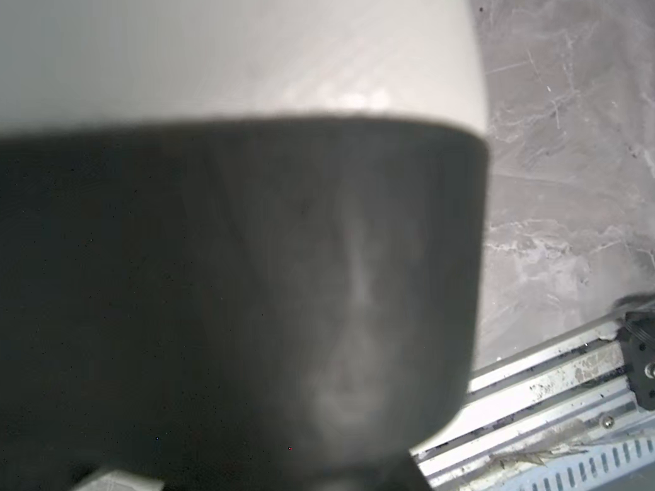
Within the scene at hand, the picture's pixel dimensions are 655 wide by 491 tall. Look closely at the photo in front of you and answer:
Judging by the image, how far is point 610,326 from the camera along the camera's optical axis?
0.367 meters

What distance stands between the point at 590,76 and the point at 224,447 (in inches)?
15.02

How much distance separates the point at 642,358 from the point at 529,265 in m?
0.123

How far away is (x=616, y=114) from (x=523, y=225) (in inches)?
4.30

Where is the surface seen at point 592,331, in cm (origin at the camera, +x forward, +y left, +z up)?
(36.4, -21.8, -6.7)

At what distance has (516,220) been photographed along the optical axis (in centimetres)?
34.0

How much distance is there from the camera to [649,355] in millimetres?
365

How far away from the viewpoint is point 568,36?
32.8cm

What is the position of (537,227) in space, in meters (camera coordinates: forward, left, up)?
(0.344, -0.165, 0.013)

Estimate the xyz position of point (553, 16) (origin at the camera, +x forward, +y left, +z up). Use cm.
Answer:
(32.4, -16.8, 16.1)

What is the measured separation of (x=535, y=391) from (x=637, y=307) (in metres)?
0.109

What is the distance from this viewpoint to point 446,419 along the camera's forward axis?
7.0 centimetres

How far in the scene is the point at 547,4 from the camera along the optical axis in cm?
32.2

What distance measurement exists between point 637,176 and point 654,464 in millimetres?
235

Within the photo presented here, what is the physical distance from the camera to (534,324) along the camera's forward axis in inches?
13.96

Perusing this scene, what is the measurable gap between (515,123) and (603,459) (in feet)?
0.913

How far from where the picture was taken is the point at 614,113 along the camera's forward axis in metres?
0.343

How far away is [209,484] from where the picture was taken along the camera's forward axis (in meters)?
0.061
